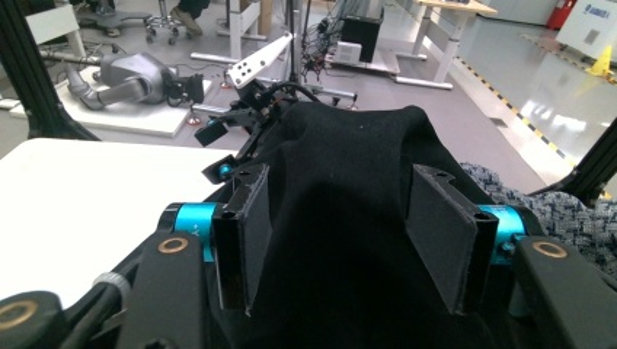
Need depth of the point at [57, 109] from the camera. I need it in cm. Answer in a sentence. The distance between the lens and the point at [57, 109] is 115.0 cm.
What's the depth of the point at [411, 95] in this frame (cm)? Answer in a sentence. The range from the camera to the point at [411, 95] is 269.7 cm.
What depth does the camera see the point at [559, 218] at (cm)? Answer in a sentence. From where the picture was taken, the point at [559, 218] is about 37.0 cm away.
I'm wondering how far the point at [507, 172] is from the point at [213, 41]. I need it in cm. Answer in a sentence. Taking depth into account, the point at [213, 41] and the point at [507, 172] are 278.3 cm apart.
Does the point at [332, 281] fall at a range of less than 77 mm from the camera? no
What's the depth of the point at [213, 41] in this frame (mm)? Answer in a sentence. From where the picture was taken, the point at [213, 41] is about 3104 mm away.
